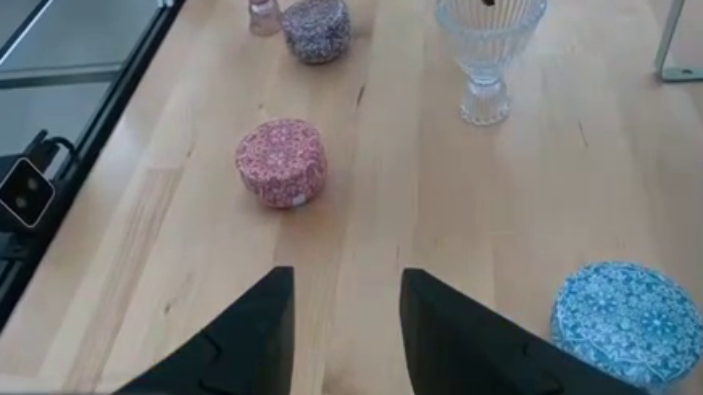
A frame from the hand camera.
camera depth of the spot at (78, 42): 212.6 cm
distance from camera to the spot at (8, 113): 185.7 cm
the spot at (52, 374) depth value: 31.5 cm
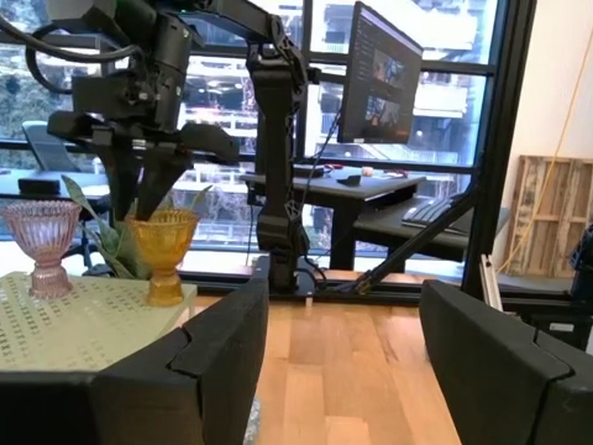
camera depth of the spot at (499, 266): 326.5 cm
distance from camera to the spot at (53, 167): 265.1 cm
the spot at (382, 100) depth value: 126.9 cm
